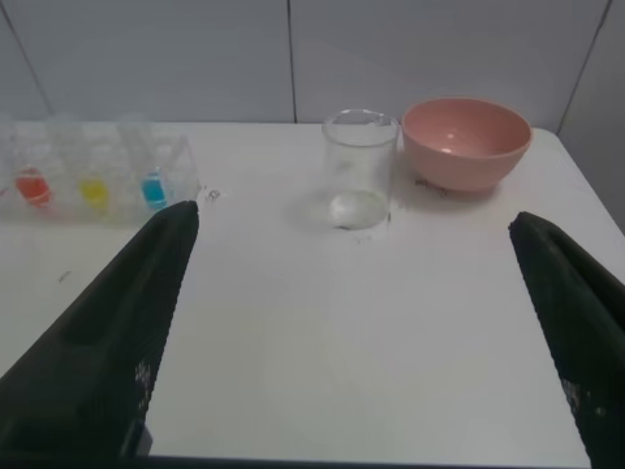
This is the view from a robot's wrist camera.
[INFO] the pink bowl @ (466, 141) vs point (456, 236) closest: point (456, 236)
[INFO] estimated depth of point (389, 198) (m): 0.51
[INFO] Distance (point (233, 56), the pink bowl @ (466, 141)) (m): 0.34
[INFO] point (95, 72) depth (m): 0.64
